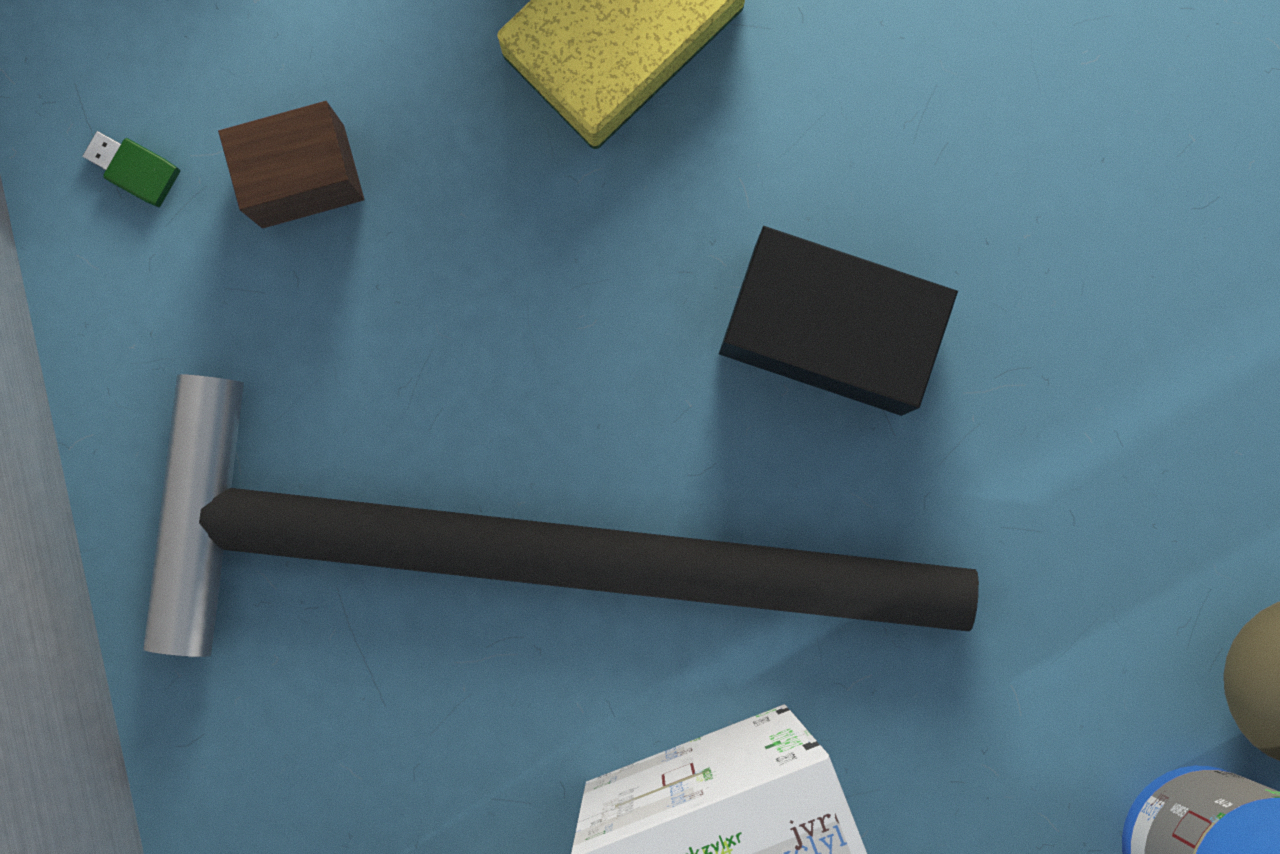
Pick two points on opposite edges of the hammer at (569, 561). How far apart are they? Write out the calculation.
True size ≈ 32.4 cm
Opposite edges: (160, 512), (976, 611)
Size in the image = √((976 - 160)² + (611 - 512)²) = 822 px
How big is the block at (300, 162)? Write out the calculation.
True size ≈ 4.7 cm
Opposite edges: (232, 181), (350, 149)
Size in the image = √((350 - 232)² + (181 - 149)²) = 122 px
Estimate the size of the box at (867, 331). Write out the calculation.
True size ≈ 7.9 cm
Opposite edges: (740, 289), (936, 355)
Size in the image = √((936 - 740)² + (355 - 289)²) = 207 px
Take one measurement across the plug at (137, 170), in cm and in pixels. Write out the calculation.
True size ≈ 3.8 cm
Opposite edges: (90, 144), (170, 188)
Size in the image = √((170 - 90)² + (188 - 144)²) = 91 px
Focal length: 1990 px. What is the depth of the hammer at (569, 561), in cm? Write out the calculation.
Distance = focal length · true size / size in the image = 1990 · 32.4 / 822 = 78.4 cm
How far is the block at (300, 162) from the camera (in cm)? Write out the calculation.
Distance = focal length · true size / size in the image = 1990 · 4.7 / 122 = 76.7 cm
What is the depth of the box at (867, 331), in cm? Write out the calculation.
Distance = focal length · true size / size in the image = 1990 · 7.9 / 207 = 75.9 cm
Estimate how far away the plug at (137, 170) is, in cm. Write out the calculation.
Distance = focal length · true size / size in the image = 1990 · 3.8 / 91 = 83.1 cm
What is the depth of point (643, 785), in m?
0.72
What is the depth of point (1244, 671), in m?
0.76
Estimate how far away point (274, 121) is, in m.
0.77
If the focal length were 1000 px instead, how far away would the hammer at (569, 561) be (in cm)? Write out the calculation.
Distance = focal length · true size / size in the image = 1000 · 32.4 / 822 = 39.4 cm
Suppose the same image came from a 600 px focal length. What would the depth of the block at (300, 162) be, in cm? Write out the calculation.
Distance = focal length · true size / size in the image = 600 · 4.7 / 122 = 23.1 cm
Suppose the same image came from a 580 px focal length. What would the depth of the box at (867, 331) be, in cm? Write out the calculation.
Distance = focal length · true size / size in the image = 580 · 7.9 / 207 = 22.1 cm
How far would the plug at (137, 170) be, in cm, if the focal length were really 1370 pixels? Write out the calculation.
Distance = focal length · true size / size in the image = 1370 · 3.8 / 91 = 57.2 cm
